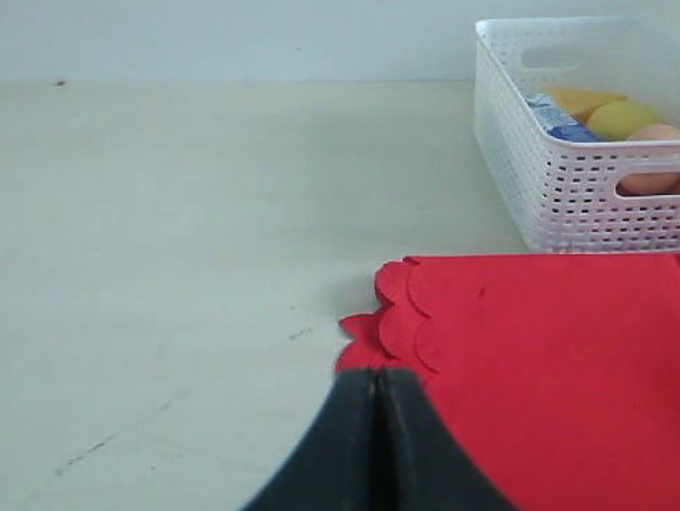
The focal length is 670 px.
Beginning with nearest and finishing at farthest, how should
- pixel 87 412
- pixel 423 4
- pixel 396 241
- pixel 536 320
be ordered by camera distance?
pixel 87 412 < pixel 536 320 < pixel 396 241 < pixel 423 4

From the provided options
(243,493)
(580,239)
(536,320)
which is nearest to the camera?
(243,493)

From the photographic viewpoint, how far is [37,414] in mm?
341

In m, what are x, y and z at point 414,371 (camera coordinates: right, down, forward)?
(0.038, 0.060, 0.348)

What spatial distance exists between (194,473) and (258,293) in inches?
4.88

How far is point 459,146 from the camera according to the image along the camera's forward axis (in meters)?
0.55

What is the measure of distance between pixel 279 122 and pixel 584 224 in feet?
0.95

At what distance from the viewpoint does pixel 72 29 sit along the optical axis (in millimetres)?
630

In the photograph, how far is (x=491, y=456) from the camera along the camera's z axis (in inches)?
12.07

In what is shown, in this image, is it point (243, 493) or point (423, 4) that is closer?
point (243, 493)

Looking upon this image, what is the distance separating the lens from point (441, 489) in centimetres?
7.9

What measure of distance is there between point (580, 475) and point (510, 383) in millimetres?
56

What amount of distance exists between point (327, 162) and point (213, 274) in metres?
0.15

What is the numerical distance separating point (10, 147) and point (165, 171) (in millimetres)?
137

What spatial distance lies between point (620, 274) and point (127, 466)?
0.29 m

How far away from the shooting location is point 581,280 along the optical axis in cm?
39.4

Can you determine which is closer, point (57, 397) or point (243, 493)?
point (243, 493)

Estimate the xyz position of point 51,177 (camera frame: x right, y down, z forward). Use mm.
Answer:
(-216, -59, 521)

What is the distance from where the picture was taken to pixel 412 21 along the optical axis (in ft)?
2.05

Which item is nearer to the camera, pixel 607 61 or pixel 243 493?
pixel 243 493

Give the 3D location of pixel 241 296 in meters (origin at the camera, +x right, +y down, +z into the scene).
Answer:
(-0.059, 0.024, 0.406)

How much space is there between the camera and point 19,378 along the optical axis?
1.182 ft

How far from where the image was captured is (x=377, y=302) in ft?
1.31
